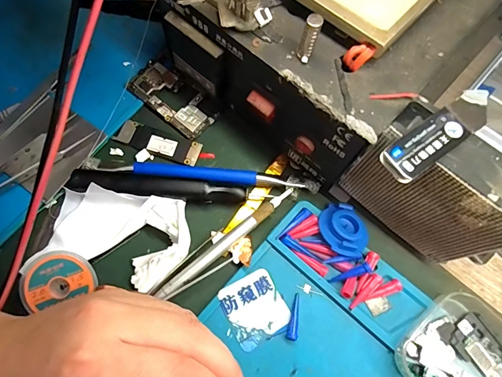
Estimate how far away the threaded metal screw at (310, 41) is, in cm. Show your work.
Edge pixels: (317, 13), (300, 61)
Real span across the view ≈ 2.6 cm
Apparent span = √((317 − 300)² + (61 − 13)²) = 51 px
Focal length ≈ 360 px
Distance from the camera = focal length × real span ÷ apparent span = 360 × 2.6 ÷ 51 = 18.4 cm
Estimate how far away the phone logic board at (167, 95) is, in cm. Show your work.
Edge pixels: (138, 73), (210, 126)
Real span across the view ≈ 7.1 cm
Apparent span = √((210 − 138)² + (126 − 73)²) = 89 px
Distance from the camera = focal length × real span ÷ apparent span = 360 × 7.1 ÷ 89 = 28.7 cm
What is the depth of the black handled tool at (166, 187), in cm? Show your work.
Edge pixels: (69, 179), (246, 194)
Real span across the view ≈ 12.4 cm
Apparent span = √((246 − 69)² + (194 − 179)²) = 178 px
Distance from the camera = focal length × real span ÷ apparent span = 360 × 12.4 ÷ 178 = 25.1 cm
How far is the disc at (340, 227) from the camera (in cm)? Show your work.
Edge pixels: (343, 204), (343, 256)
Real span across the view ≈ 3.4 cm
Apparent span = 256 − 204 = 52 px
Distance from the camera = focal length × real span ÷ apparent span = 360 × 3.4 ÷ 52 = 23.5 cm
